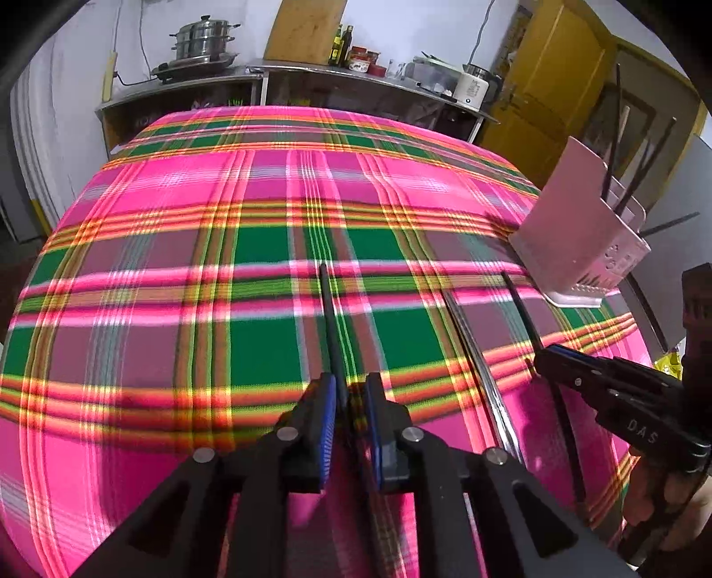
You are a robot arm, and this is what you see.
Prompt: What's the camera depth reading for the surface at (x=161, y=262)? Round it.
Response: 0.14 m

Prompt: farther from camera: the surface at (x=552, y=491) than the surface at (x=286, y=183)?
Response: No

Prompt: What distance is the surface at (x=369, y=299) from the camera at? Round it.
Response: 0.16 m

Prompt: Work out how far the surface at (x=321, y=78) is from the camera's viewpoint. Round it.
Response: 0.98 m

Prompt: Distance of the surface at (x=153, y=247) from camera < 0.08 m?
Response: No

